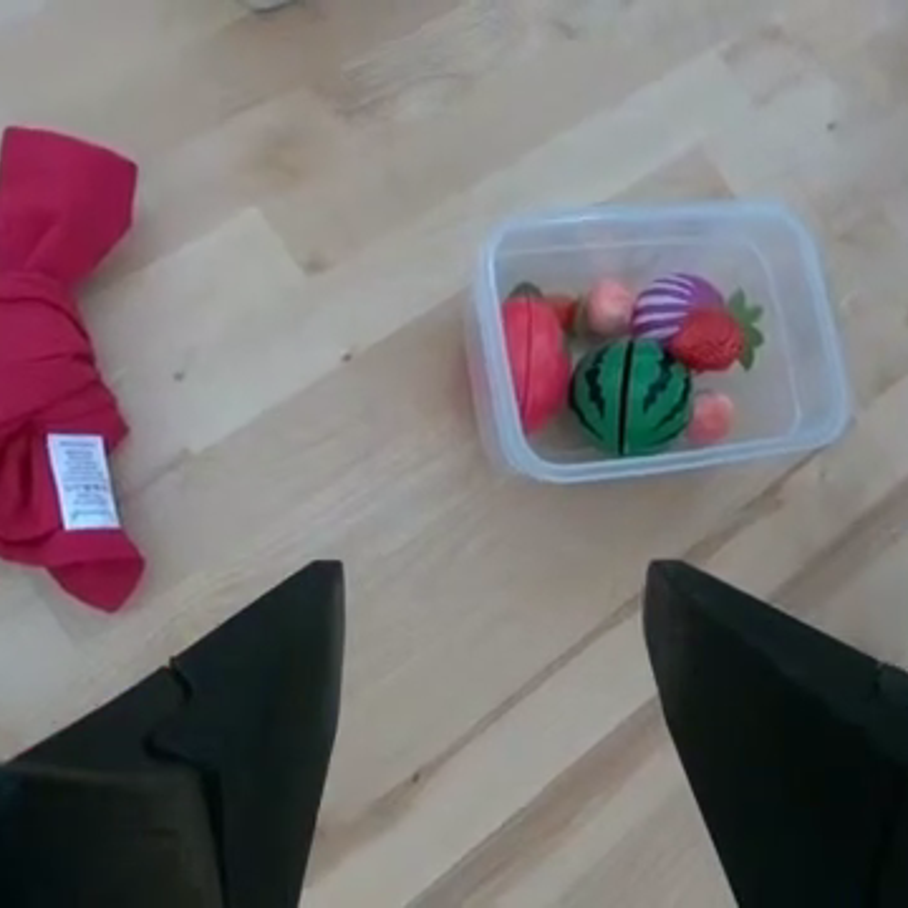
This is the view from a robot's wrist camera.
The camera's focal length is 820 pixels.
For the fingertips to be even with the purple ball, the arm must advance 33 centimetres.
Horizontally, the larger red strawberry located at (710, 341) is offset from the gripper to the right.
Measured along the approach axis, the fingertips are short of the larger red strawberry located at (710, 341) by 30 centimetres.
